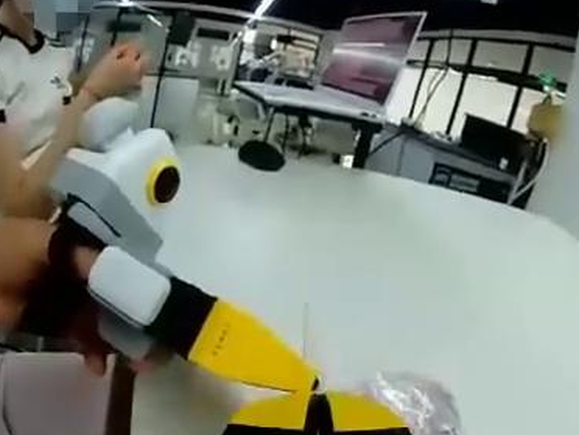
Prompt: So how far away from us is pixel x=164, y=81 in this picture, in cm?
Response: 324.9 centimetres

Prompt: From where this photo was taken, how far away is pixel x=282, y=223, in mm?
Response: 364 millimetres

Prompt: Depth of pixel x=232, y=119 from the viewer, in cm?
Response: 450.4 centimetres

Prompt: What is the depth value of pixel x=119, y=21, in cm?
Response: 459.8 centimetres

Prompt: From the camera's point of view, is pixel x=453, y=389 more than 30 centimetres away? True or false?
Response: false

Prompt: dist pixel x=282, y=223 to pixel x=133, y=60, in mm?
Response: 351 millimetres

